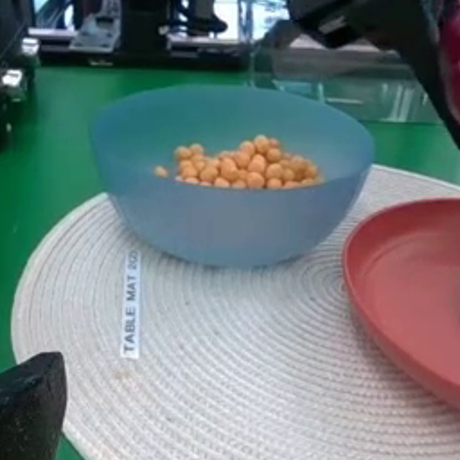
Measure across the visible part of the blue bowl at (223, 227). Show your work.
Physical span ≈ 14.8 cm
Opposite edges: (101, 176), (365, 176)
Span in pixels = 365 - 101 = 264 px
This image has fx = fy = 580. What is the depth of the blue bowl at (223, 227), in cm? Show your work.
Depth = focal length · physical span / span in pixels = 580 · 14.8 / 264 = 32.5 cm
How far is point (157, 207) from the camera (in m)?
0.312
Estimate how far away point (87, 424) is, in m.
0.250
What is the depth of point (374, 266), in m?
0.340
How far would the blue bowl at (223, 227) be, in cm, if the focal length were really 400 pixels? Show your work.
Depth = focal length · physical span / span in pixels = 400 · 14.8 / 264 = 22.4 cm
